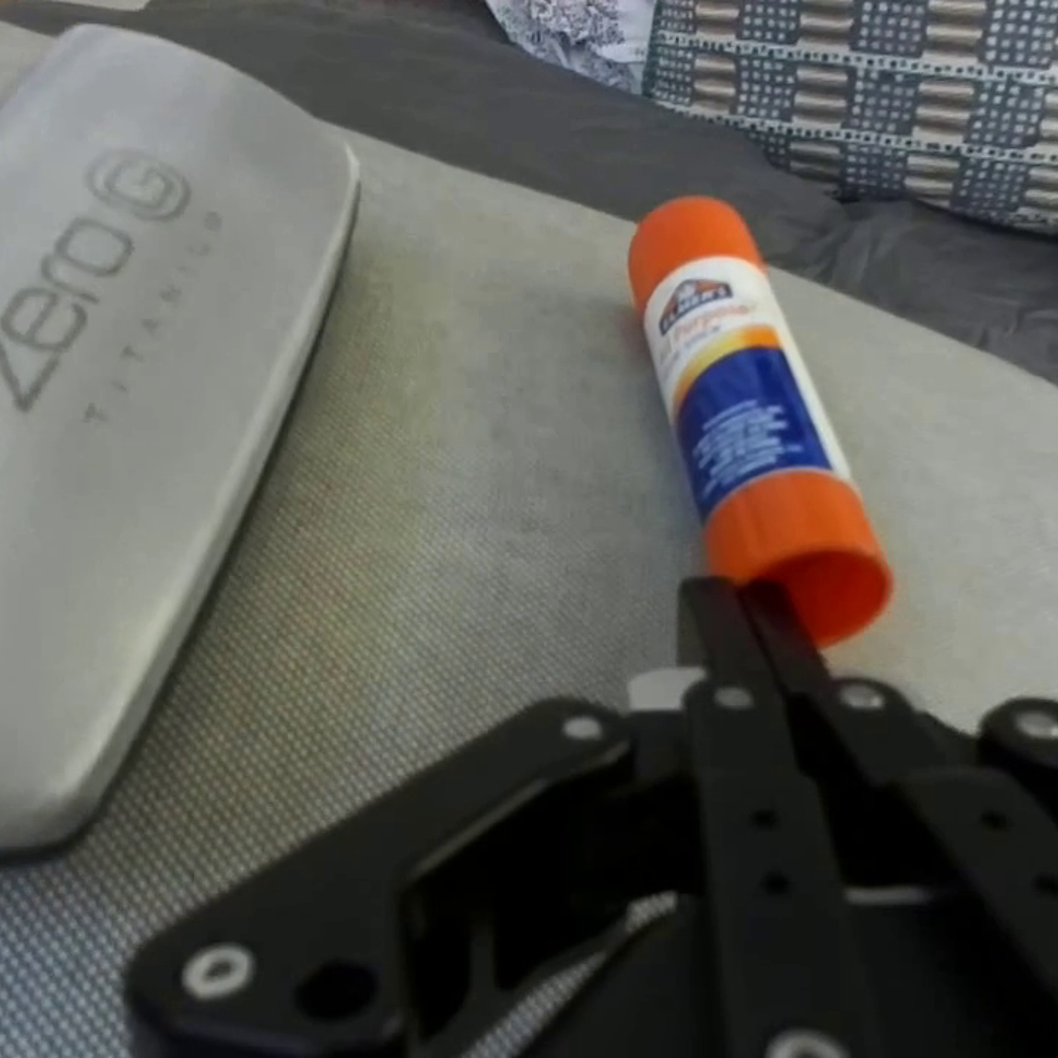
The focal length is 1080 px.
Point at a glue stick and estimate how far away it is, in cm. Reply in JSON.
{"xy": [748, 384], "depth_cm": 18.7}
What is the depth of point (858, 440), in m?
0.241
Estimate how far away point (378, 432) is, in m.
0.195
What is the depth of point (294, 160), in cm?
19.9
